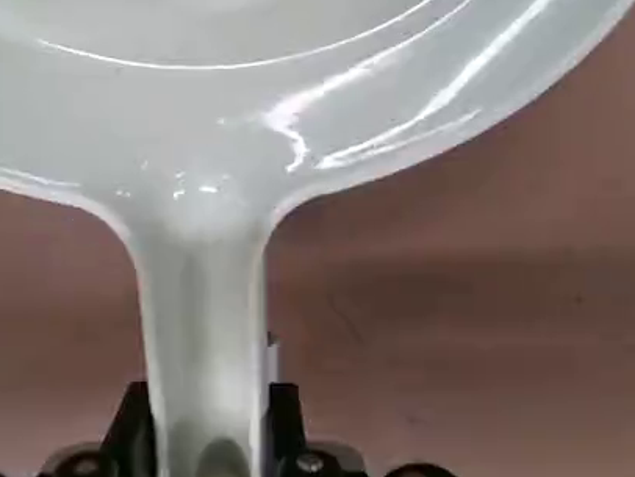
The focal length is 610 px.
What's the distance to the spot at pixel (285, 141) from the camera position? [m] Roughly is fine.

Estimated at 0.16 m.

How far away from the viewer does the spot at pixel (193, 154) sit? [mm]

It's roughly 159 mm from the lens.

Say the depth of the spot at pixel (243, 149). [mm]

Its depth is about 159 mm.

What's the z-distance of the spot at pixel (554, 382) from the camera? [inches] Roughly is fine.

The camera is 12 in from the spot at pixel (554, 382).

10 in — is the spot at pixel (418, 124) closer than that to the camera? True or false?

true

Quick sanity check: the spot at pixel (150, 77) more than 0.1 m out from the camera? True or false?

true

